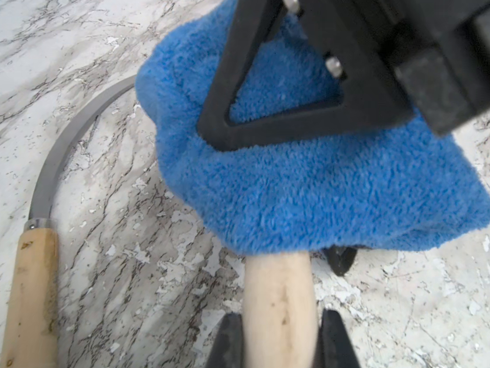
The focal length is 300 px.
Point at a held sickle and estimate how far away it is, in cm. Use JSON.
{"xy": [278, 299], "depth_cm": 8.0}
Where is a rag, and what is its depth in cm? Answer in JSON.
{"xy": [323, 191], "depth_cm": 9.5}
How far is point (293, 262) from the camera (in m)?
0.09
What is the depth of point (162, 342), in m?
0.17
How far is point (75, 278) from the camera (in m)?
0.19
